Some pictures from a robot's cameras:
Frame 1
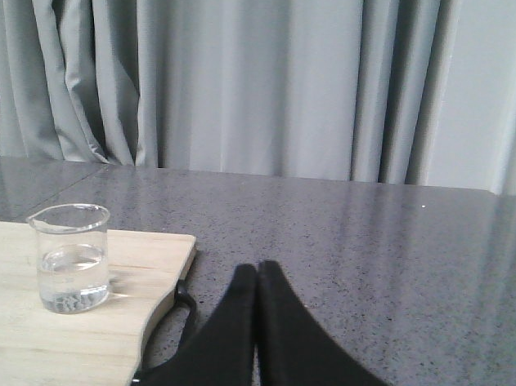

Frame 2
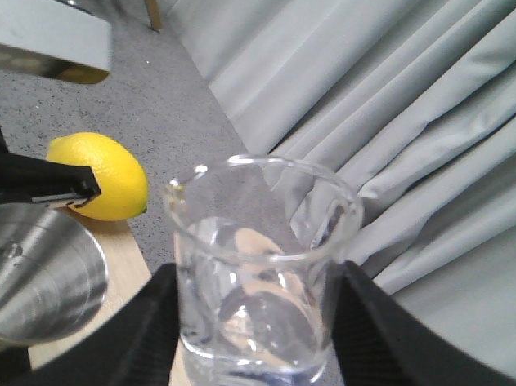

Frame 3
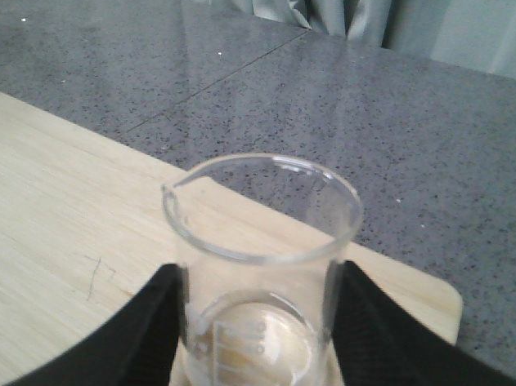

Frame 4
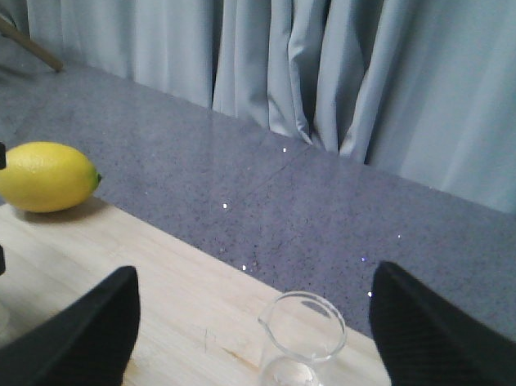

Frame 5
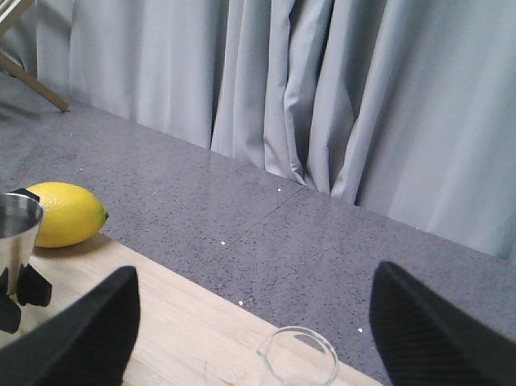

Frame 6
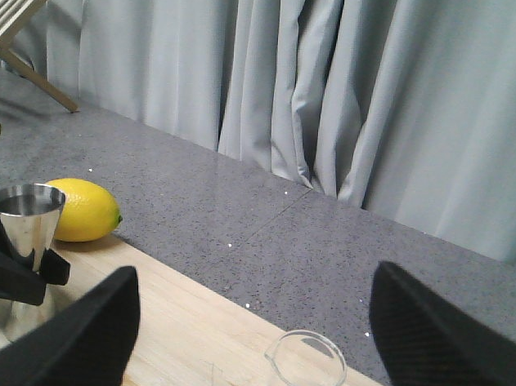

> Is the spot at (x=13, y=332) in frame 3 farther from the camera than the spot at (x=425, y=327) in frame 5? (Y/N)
Y
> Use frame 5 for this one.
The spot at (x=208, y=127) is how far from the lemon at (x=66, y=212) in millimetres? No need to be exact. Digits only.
404
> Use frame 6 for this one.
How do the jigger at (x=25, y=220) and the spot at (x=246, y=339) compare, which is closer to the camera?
jigger at (x=25, y=220)
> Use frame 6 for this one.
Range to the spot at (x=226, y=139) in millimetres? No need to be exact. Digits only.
735
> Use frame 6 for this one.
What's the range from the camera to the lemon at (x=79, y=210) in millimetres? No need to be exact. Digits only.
386
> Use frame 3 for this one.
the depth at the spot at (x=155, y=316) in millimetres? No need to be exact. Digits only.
87
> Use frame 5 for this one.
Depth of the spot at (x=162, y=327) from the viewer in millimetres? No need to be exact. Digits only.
341
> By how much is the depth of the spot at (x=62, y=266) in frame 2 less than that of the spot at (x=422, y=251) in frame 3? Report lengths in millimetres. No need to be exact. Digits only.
60
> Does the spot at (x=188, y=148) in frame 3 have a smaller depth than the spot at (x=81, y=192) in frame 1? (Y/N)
Y
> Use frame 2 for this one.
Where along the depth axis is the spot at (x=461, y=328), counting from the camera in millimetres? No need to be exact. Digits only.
534
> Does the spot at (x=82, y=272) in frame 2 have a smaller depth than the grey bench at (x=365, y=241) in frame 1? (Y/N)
Y
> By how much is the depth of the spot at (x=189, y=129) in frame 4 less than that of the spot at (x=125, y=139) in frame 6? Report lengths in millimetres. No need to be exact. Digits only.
105
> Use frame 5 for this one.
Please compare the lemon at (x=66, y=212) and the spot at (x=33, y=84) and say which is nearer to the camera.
lemon at (x=66, y=212)
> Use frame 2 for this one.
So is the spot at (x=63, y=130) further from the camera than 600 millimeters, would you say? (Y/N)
N
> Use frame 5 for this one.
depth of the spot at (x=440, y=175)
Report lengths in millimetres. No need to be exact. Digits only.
572
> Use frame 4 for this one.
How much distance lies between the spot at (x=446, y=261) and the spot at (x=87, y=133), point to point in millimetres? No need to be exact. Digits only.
498
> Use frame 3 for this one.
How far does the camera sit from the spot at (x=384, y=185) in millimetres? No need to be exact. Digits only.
243
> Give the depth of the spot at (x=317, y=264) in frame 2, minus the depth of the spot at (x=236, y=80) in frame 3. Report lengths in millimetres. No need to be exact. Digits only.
-254
